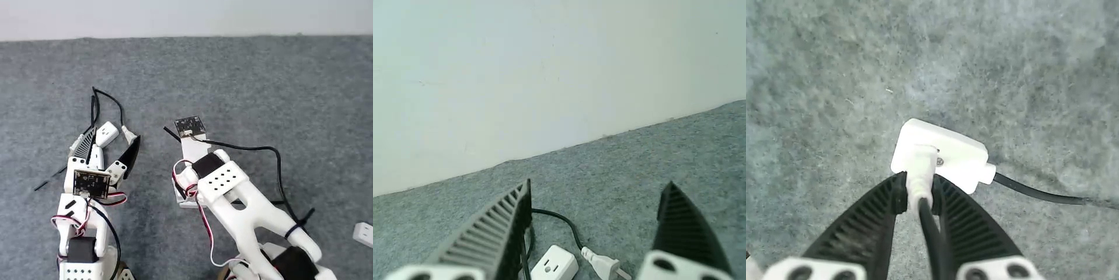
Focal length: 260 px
### Please report the distance between the lens and the white two-prong plug at pixel (920, 167).
(A) 13.3 cm (B) 22.8 cm
A

### what is the distance from camera to the surface at (776, 199) minus the distance to the surface at (967, 257)
(A) 9.7 cm (B) 5.1 cm
A

### In terms of distance to the camera, which is greater: the surface at (989, 210) or the surface at (874, 58)?
(A) the surface at (874, 58) (B) the surface at (989, 210)
B

### Okay, the surface at (1094, 85) versus the surface at (1009, 267): which one's closer to the camera?
(A) the surface at (1009, 267) (B) the surface at (1094, 85)
A

